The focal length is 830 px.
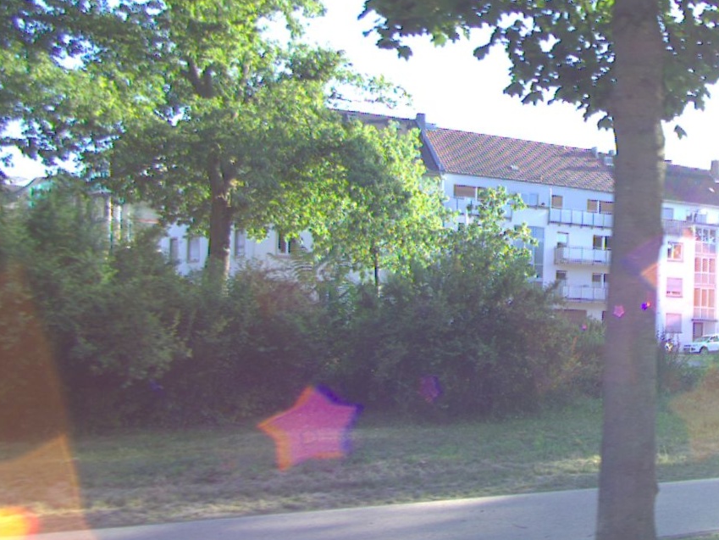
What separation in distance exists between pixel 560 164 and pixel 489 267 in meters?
55.2

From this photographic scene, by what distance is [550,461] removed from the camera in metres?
7.99

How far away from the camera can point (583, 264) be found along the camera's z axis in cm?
6104

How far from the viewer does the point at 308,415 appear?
32.2 feet

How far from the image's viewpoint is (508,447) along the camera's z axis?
8464mm

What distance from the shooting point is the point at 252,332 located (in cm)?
993

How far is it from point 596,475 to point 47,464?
4.69 metres

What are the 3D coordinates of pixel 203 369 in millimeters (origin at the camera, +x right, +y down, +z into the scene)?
(-1670, 1068, 9784)

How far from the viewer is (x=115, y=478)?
23.7 ft

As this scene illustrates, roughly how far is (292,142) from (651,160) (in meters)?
26.0

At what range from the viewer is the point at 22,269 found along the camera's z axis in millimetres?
8528

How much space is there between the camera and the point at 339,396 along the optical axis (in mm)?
11133

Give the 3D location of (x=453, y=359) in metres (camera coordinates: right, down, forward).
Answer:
(1.15, 1.05, 10.27)

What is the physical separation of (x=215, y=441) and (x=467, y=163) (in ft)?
176

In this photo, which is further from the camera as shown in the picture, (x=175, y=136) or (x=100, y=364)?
(x=175, y=136)

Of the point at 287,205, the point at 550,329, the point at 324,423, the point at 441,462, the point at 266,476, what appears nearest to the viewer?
the point at 266,476

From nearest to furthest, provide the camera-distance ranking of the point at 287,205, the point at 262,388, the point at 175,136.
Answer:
the point at 262,388
the point at 175,136
the point at 287,205

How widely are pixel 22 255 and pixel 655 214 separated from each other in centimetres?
631

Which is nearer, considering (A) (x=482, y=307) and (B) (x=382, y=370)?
(B) (x=382, y=370)

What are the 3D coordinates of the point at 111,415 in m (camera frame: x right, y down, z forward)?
(-2.46, 1.44, 9.17)

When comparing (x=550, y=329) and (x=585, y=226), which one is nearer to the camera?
(x=550, y=329)

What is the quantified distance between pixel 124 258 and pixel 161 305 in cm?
59

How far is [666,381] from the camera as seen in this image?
13.5 metres
